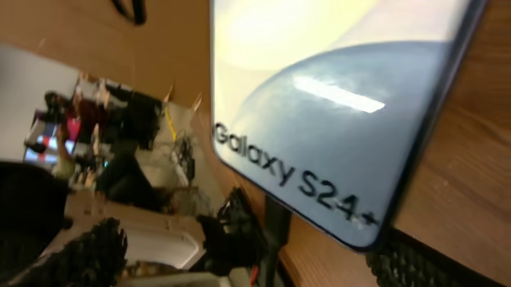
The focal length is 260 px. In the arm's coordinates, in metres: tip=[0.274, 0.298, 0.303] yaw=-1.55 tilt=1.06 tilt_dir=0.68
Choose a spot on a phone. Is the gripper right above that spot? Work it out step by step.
Phone: pixel (334, 68)
Spot straight below the gripper: (457, 235)
Gap right in the picture ≈ 0.050 m, after correcting for the viewing angle (in raw pixels, the point is left of the landing spot)
Gap up in the picture ≈ 0.038 m
Picture right, in the arm's axes = (cos(yaw), sin(yaw)) = (cos(-1.55), sin(-1.55)) = (0.021, -1.000)
Picture up, in the arm's axes = (-sin(yaw), cos(yaw)) = (1.000, 0.021)
Move = gap right × picture right + gap up × picture up = 0.050 × (0.021, -1.000) + 0.038 × (1.000, 0.021) = (0.039, -0.049) m
Target = tip + move = (0.274, 0.298) + (0.039, -0.049) = (0.313, 0.249) m
Length of the move = √(0.039² + (-0.049)²) = 0.063 m
Lined up (within 0.02 m)? 0.063 ≥ 0.02, so no
